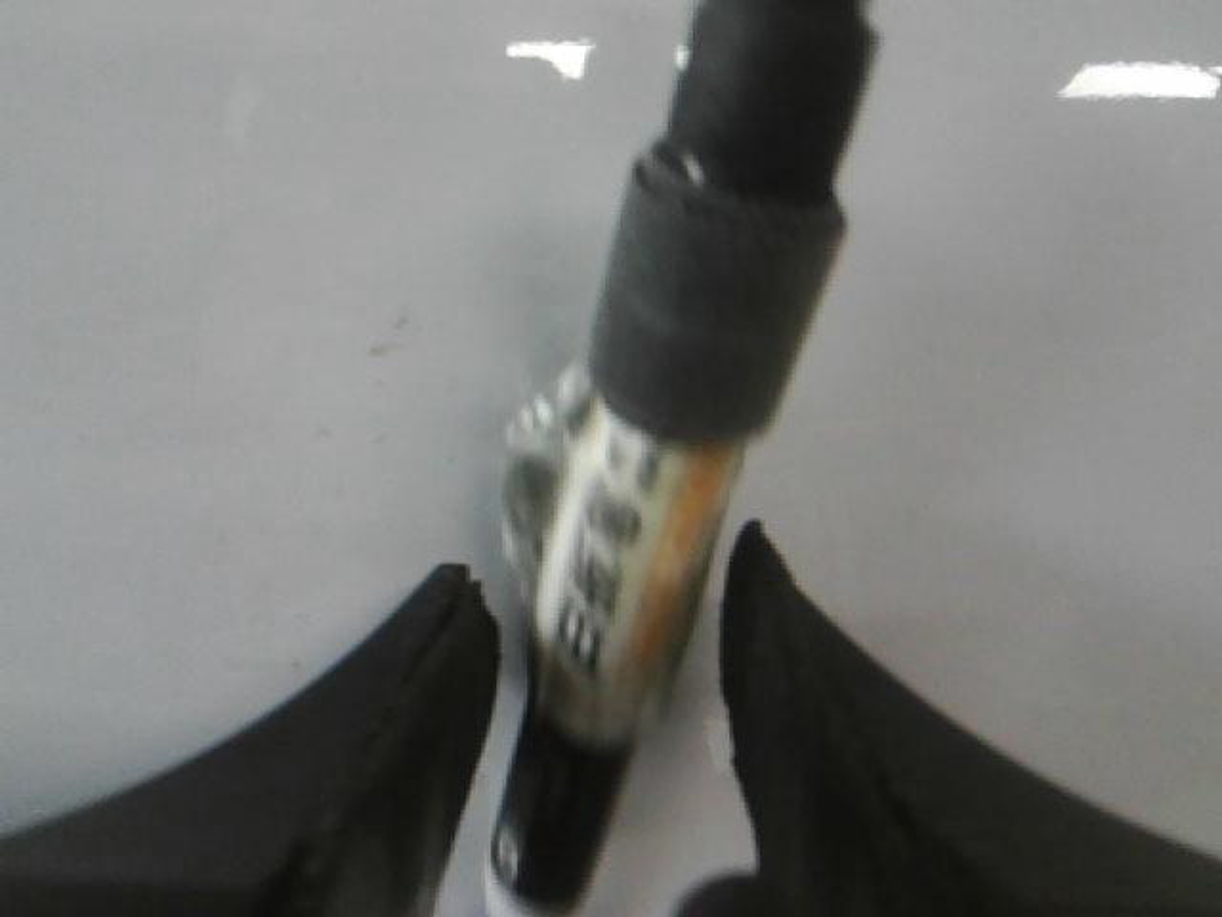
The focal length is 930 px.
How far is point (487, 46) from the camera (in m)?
0.111
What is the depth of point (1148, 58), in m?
0.125
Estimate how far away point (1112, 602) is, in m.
0.149
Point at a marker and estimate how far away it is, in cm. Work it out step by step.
Pixel: (625, 463)
Opposite edges: (533, 404), (734, 481)
Span in the image = sqrt((734 - 533)**2 + (481 - 404)**2) = 215 px
True span ~ 2.5 cm
Depth = focal length * true span / span in the image = 930 * 2.5 / 215 = 10.8 cm
